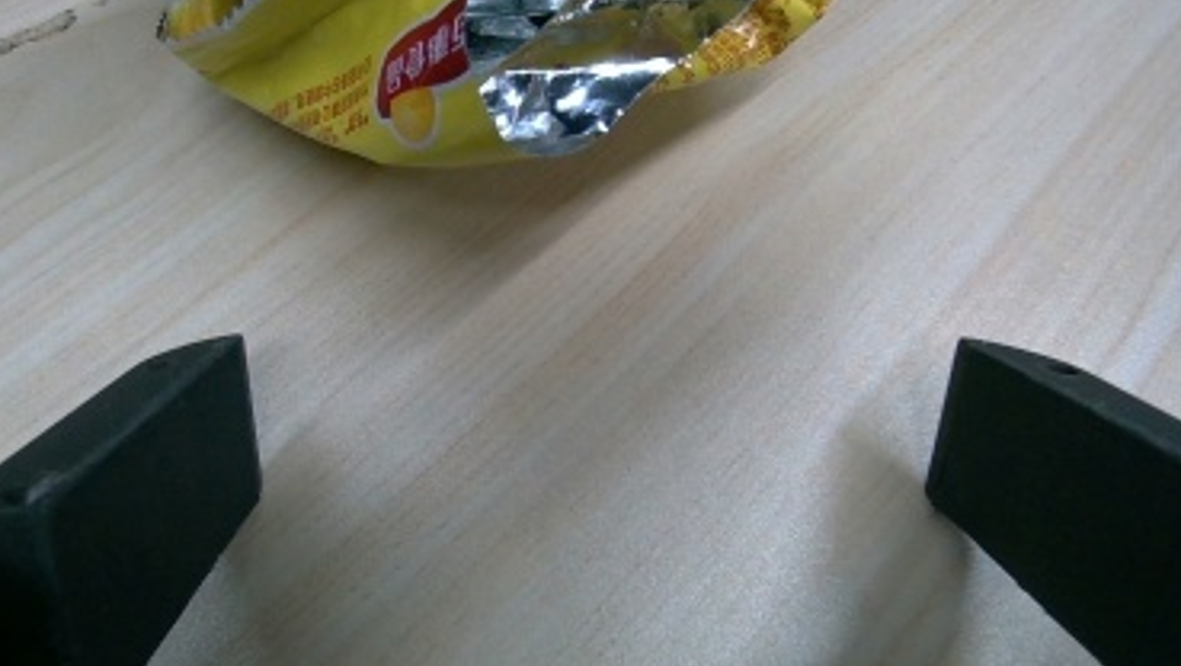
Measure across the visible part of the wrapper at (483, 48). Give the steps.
Actual size ≈ 9.1 cm
Opposite edges: (171, 48), (785, 48)
Size in pixels = 785 − 171 = 614 px
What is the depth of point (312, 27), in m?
0.090
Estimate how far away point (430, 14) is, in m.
0.075
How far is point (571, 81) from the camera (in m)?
0.076
